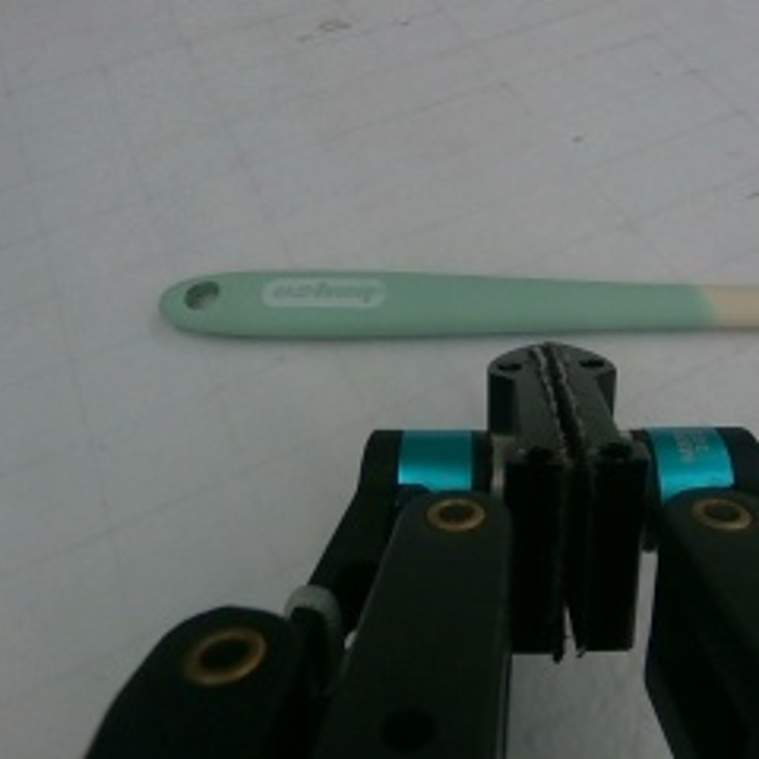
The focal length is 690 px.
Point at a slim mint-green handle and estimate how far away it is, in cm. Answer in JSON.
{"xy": [248, 305], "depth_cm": 13.5}
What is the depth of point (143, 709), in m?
0.05
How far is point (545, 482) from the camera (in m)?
0.07
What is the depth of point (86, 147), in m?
0.17
